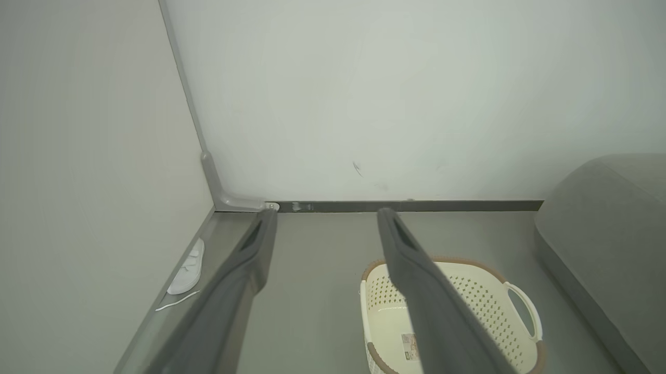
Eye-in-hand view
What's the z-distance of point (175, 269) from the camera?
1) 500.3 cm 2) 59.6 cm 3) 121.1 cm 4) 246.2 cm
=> 2
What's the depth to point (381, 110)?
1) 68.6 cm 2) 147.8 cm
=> 1
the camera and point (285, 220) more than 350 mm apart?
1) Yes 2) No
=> 1
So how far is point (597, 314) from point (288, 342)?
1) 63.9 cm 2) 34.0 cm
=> 1
